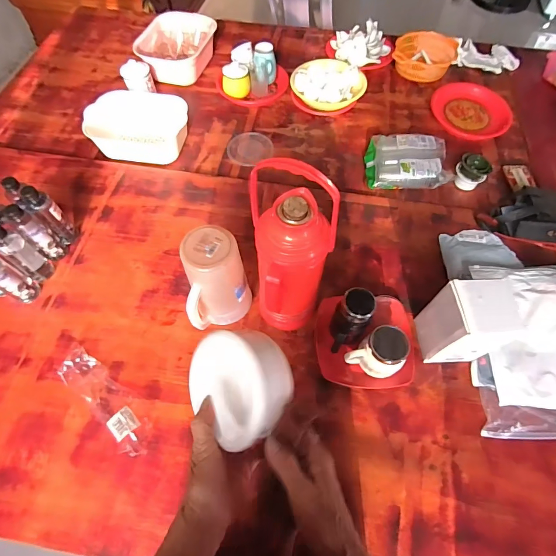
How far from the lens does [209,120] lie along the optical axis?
1.179 metres

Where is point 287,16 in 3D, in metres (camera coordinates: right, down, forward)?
(0.047, -1.283, 1.678)

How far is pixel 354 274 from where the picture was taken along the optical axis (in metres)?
0.846

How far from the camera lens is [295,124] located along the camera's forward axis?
115.5 cm

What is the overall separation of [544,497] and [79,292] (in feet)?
3.526

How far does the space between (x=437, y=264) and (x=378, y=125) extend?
1.862 ft

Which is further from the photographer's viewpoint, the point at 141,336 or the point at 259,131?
the point at 259,131

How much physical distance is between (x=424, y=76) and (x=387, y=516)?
137.0 cm

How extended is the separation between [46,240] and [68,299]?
151 millimetres

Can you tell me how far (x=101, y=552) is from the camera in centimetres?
60.2

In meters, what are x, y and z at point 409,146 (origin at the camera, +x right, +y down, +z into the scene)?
(0.386, -0.386, 1.007)

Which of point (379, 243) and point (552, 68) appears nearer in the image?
point (379, 243)

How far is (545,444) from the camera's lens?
67.5 cm

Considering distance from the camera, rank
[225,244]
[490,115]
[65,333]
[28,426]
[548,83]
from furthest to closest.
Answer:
[548,83]
[490,115]
[65,333]
[28,426]
[225,244]

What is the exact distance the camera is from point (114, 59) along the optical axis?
1358 millimetres

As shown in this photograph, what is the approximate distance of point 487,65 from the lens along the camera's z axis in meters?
1.281

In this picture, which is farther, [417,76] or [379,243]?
[417,76]

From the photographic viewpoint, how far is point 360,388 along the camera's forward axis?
2.424 feet

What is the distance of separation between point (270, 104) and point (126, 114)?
1.553ft

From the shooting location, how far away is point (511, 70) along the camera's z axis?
128.9cm

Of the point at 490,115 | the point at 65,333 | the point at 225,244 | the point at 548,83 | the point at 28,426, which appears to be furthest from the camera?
the point at 548,83

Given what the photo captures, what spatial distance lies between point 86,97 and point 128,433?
3.861ft

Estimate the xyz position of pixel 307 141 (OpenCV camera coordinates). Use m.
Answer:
(0.096, -0.445, 1.116)
